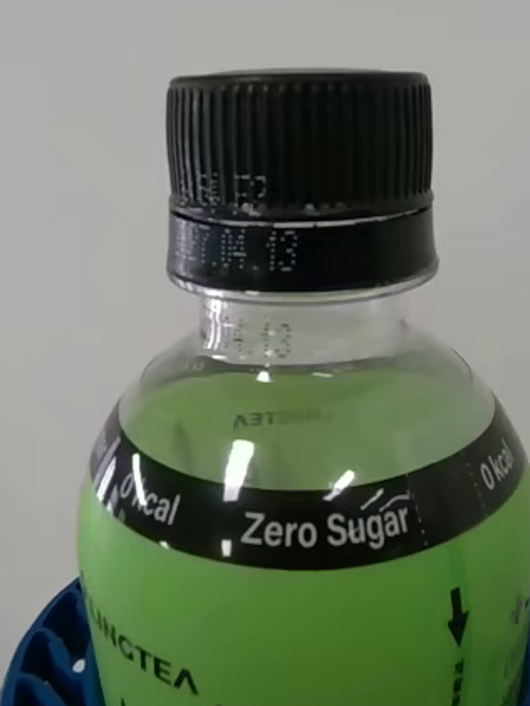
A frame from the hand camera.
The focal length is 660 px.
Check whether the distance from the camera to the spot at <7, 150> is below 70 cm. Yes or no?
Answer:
Yes
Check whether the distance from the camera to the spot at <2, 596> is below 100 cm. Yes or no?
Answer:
Yes
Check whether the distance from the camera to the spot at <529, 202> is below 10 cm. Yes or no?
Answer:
No
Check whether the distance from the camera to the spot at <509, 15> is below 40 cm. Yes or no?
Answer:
Yes
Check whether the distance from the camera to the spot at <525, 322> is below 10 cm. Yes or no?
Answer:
No
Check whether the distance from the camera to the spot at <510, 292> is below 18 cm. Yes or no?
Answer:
No
